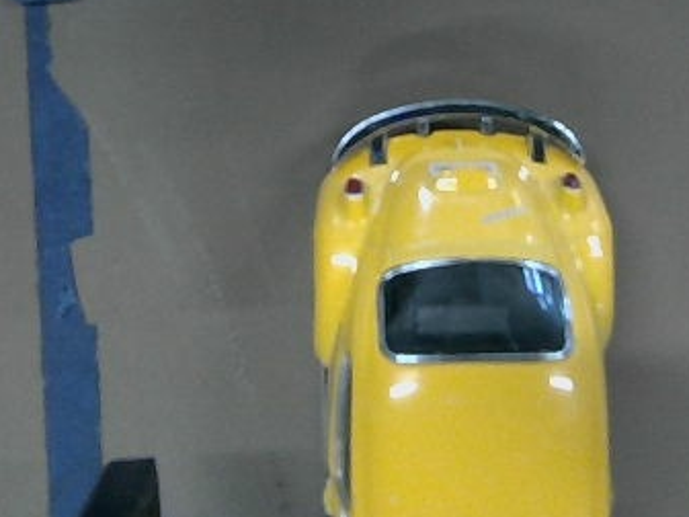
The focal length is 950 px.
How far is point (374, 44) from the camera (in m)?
0.166
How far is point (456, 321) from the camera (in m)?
0.135
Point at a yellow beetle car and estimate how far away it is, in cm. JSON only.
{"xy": [464, 228], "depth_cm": 14.1}
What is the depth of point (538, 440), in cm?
13.0
